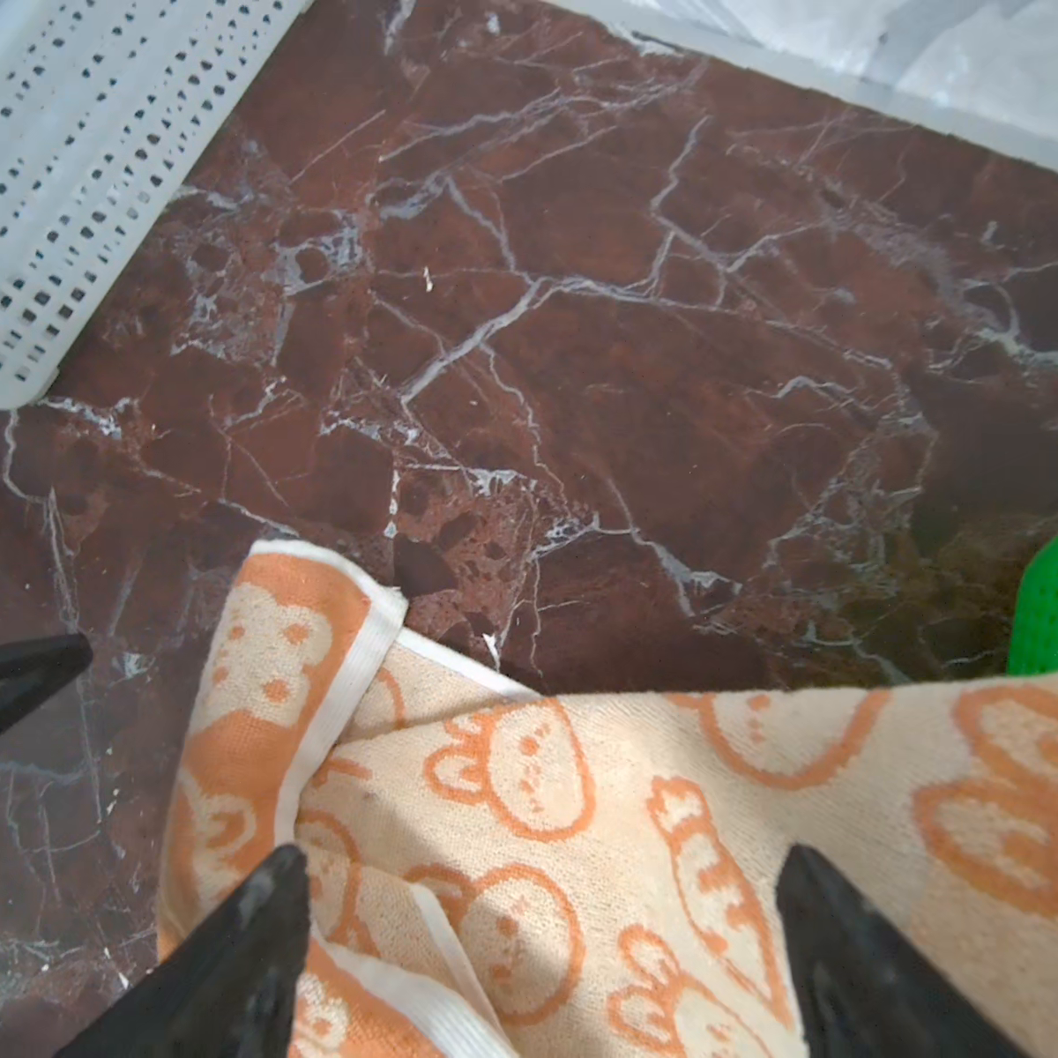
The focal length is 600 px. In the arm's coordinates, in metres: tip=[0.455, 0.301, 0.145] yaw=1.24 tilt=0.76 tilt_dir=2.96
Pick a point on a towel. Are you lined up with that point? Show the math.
Towel: at (811, 778)
Where the gripper would land, going straight down: (577, 790)
Offset right in the image ≈ 0.058 m
Offset up in the image ≈ 0.009 m
Image right, in the arm's axes = (cos(yaw), sin(yaw)) = (cos(1.24), sin(1.24)) = (0.325, 0.946)
Image up, in the arm's axes = (-sin(yaw), cos(yaw)) = (-0.946, 0.325)
Move = offset right · image right + offset up · image up = 0.058 · (0.325, 0.946) + 0.009 · (-0.946, 0.325) = (0.010, 0.058) m
Target = tip + move = (0.455, 0.301) + (0.010, 0.058) = (0.465, 0.359) m
Distance to move = √(0.010² + 0.058²) = 0.059 m
Lined up (within 0.02 m)? 0.059 ≥ 0.02, so no
